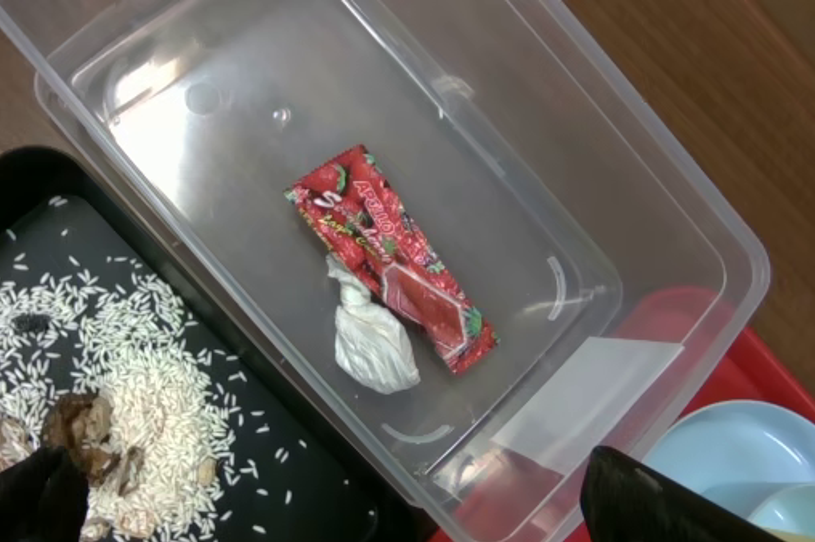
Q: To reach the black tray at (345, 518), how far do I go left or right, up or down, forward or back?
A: right by 0.6 cm, then down by 15.9 cm, then forward by 12.4 cm
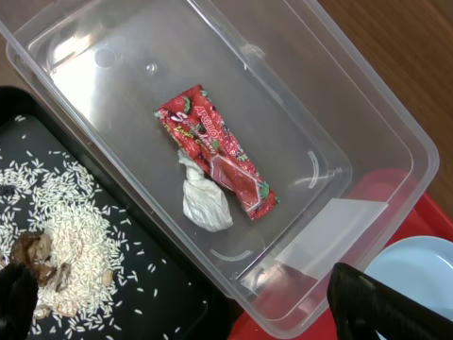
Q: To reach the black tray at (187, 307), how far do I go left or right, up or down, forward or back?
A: right by 0.4 cm, then down by 16.0 cm, then forward by 12.3 cm
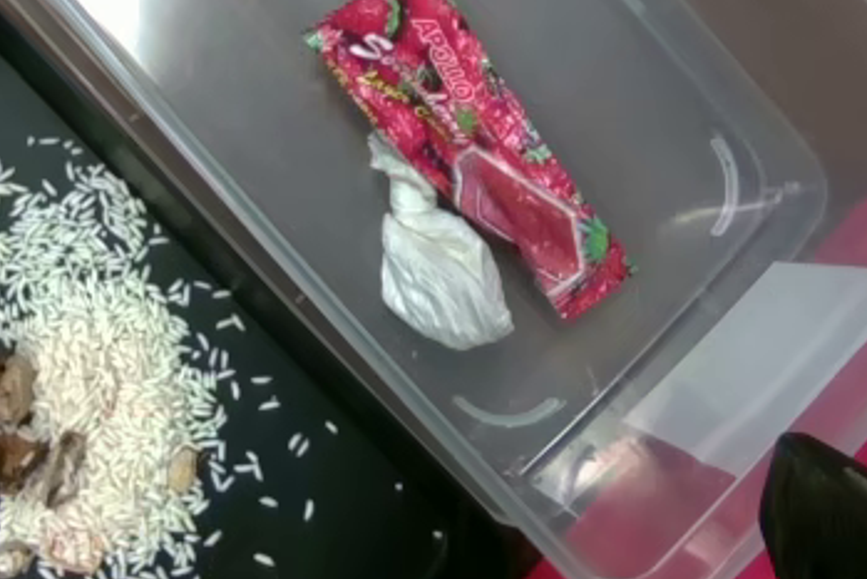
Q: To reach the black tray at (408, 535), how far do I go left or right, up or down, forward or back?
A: right by 1.0 cm, then down by 15.7 cm, then forward by 12.7 cm
